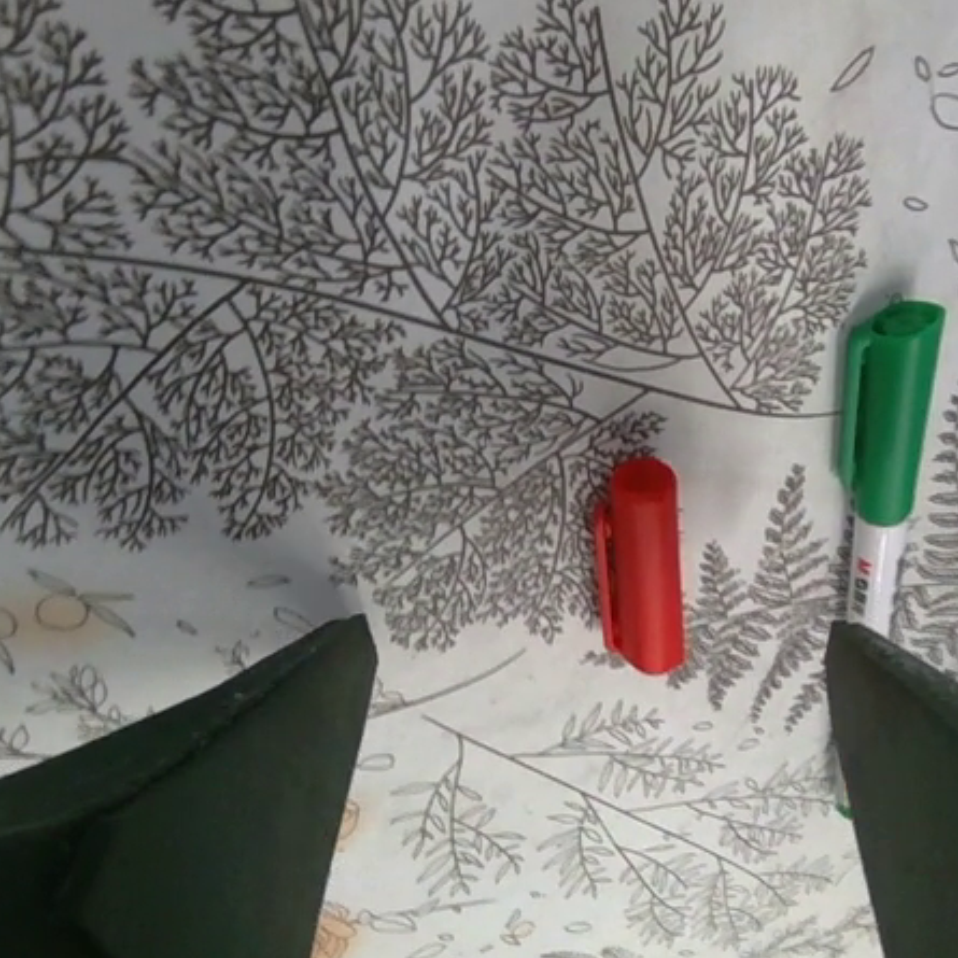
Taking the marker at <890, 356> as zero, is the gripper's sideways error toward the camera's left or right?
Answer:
left
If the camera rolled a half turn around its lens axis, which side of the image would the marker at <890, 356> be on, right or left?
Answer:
left
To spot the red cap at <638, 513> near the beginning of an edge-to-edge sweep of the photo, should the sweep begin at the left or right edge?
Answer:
right
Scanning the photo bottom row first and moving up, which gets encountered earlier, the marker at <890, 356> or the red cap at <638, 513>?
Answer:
the red cap
